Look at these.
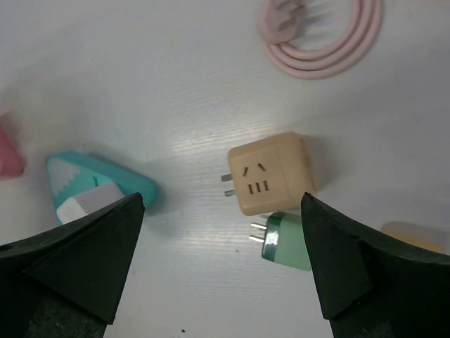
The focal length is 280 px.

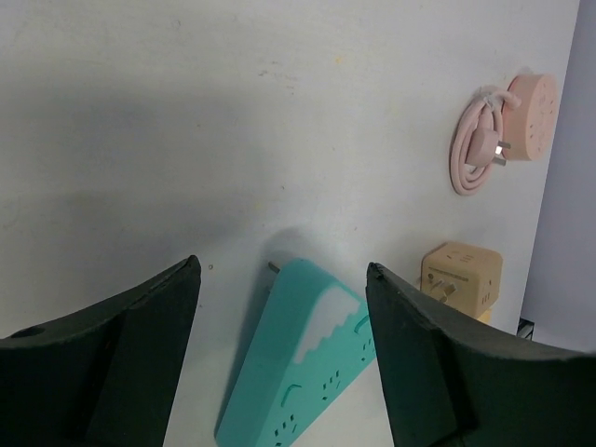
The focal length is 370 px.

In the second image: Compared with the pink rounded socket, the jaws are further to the left in the image.
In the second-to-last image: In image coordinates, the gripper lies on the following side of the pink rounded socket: right.
